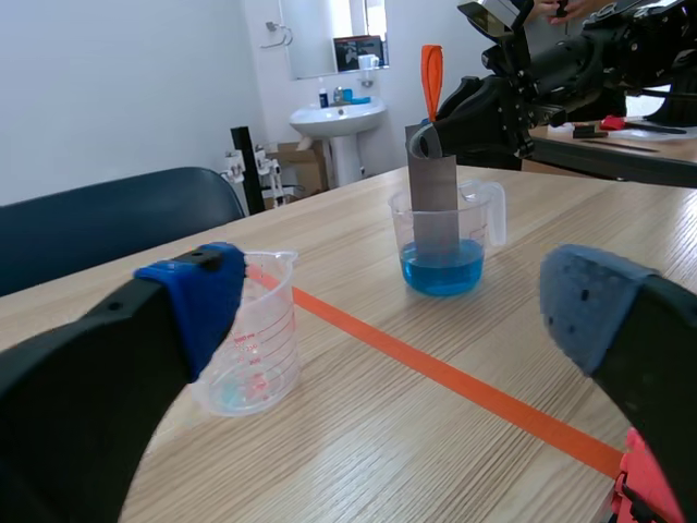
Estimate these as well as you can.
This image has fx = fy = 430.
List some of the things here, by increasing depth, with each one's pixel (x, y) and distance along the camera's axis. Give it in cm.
1. orange tape strip: [592, 452], 22.9 cm
2. clear plastic measuring cup: [257, 365], 26.7 cm
3. measuring cup with blue liquid: [442, 253], 38.0 cm
4. dark blue chair: [45, 239], 65.8 cm
5. metal towel ring: [288, 39], 243.1 cm
6. white pedestal sink: [341, 125], 250.5 cm
7. wall mirror: [329, 36], 260.2 cm
8. cardboard box: [309, 166], 277.1 cm

